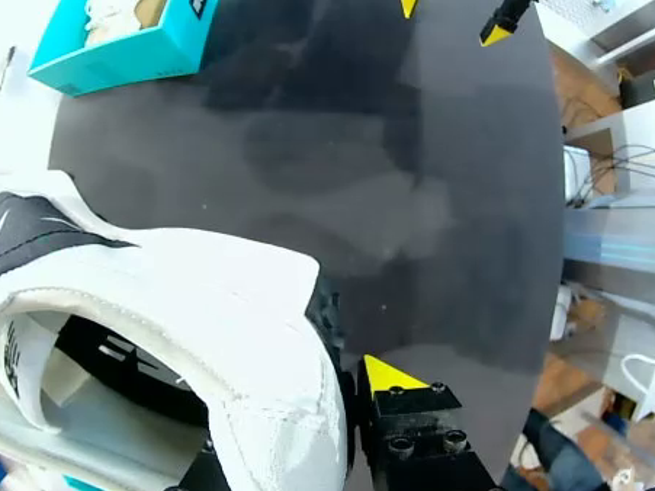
The surface at (209,19) is how far from the surface at (177,79)? (Unit: centimeters)
11.9
Need depth of the surface at (561,127) from the camera. (Unit: centimeters)
42.1
For the surface at (413,419) and the surface at (421,266), which is farther from the camera?
surface at (421,266)
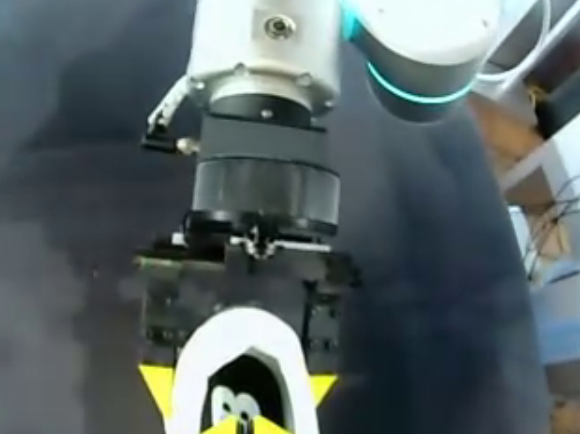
The surface at (128,92) is how far from the surface at (577,352)? (Unit: centimeters)
76.9
Need depth of the surface at (128,92) from the camera. (Unit: centimeters)
34.4
For the surface at (165,88) and the surface at (130,296), which is farther from the camera?
surface at (165,88)
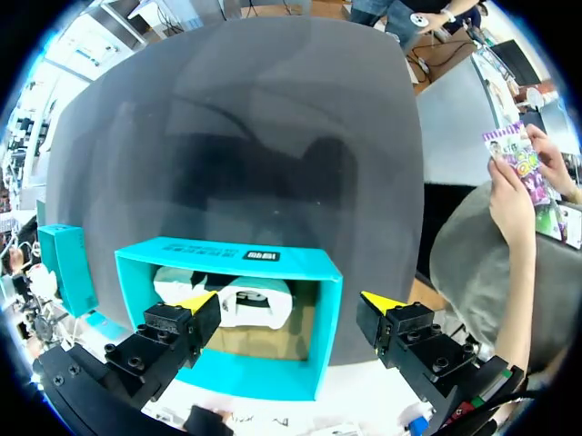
The surface at (137,233) is how far from the white shoe at (246,300)? (Unit: centimeters)
32.0
Need depth of the surface at (216,268) from the camera. (Unit: centimeters)
23.4
For the surface at (137,233) and the surface at (326,309), which is farther from the camera?
surface at (137,233)
